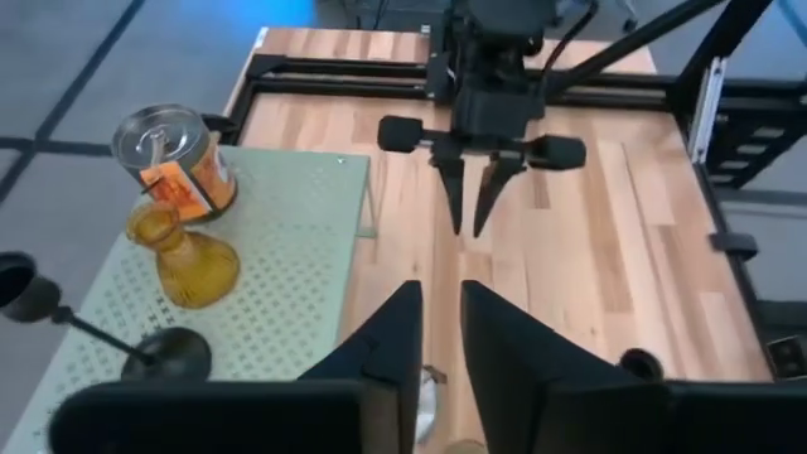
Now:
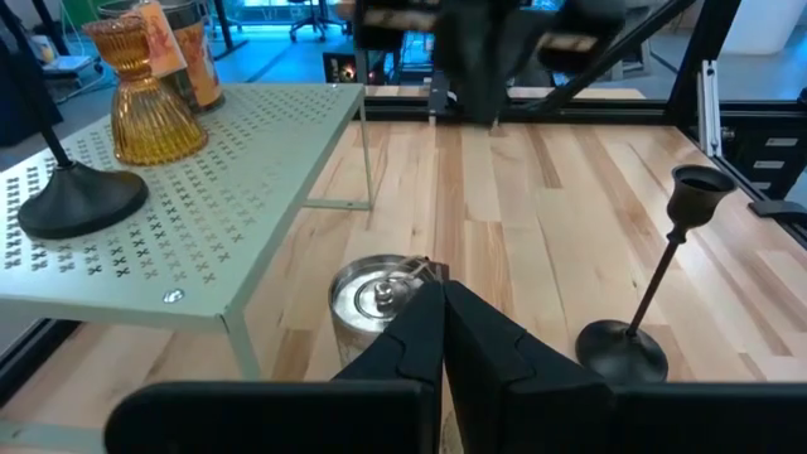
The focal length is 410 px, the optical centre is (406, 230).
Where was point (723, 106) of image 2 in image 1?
[724, 92]
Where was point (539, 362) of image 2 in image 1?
on the gripper
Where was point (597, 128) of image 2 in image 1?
[594, 114]
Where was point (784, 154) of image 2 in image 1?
[768, 142]
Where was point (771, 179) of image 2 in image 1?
[750, 160]
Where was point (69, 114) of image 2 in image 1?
out of view
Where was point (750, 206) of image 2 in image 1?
[711, 236]
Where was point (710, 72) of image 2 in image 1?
[718, 71]
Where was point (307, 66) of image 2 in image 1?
out of view
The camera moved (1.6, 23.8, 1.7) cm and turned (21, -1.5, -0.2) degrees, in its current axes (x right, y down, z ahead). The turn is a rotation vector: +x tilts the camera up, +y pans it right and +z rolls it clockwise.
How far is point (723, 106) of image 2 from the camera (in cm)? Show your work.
Same point in image 1: (724, 92)
Lens distortion: small
Without the rotation = (724, 92) rotated by (-21, 1.5, 0.2) degrees = (725, 247)
Parallax in y = 247 - 106 = 141 px
Pixels from centre = 247 - 230 = 17 px
Depth = (focal length * move down - pixels from centre * move ahead) / parallax = (410 * 23.8 - 17 * 1.7) / 141 = (9758 - 28.9) / 141 = 9729.1 / 141 = 69.0 cm
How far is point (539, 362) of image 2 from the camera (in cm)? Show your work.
Same point in image 1: it moves with the camera, so can't triangulate
Estimated depth ≈ 6.3 cm
